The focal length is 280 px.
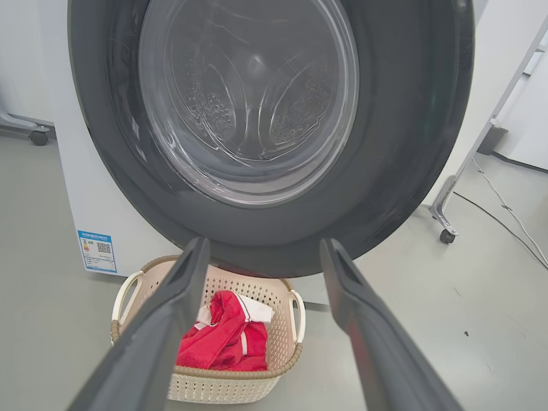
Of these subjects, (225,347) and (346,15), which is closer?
(346,15)

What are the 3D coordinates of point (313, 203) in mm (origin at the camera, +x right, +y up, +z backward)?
(48, 2, -335)

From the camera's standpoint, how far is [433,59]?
0.758ft

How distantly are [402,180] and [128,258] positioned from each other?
0.526 m

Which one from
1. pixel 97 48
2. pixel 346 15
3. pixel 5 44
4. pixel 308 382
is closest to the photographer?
pixel 346 15

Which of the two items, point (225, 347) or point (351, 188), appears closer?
point (351, 188)

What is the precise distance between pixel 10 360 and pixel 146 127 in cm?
40.8

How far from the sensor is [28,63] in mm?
909

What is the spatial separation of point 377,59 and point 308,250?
0.710 ft

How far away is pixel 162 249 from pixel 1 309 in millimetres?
279

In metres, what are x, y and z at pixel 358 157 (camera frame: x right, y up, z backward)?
(0.088, 0.049, -0.291)

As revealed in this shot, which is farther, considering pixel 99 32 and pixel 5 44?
pixel 5 44

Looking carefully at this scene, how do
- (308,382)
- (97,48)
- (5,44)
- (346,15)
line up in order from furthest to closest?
(5,44), (308,382), (97,48), (346,15)

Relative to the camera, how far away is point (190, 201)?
41.7 cm

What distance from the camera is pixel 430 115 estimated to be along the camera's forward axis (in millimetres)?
244

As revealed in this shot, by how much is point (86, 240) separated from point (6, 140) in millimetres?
685

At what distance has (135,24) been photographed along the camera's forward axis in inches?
14.46

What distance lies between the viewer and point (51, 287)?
0.504 meters

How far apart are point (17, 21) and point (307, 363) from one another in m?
1.299

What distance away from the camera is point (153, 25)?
373 millimetres

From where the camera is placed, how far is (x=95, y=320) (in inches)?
19.02

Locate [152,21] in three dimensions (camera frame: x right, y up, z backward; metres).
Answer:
(-0.159, 0.243, -0.370)

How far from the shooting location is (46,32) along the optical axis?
1.184ft
